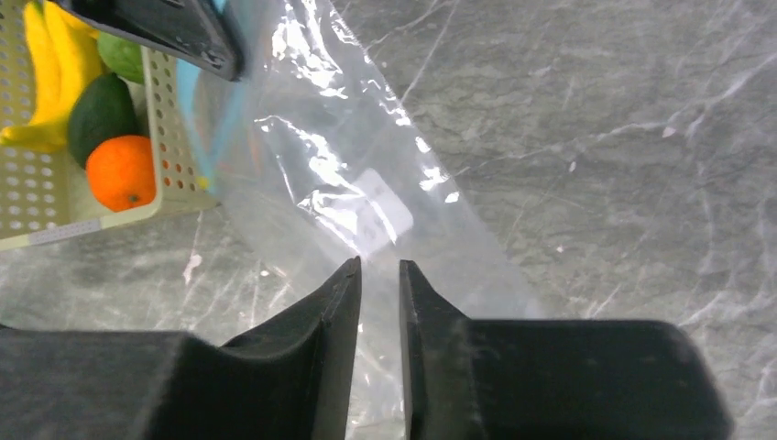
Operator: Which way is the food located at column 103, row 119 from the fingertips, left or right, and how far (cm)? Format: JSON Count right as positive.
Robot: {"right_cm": -27.2}
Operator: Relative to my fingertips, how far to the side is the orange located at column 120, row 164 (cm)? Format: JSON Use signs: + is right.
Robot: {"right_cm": -23.4}
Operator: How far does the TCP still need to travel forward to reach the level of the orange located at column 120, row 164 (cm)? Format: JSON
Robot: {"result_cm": 17.4}
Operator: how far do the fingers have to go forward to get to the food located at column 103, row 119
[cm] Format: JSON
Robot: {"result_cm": 22.9}
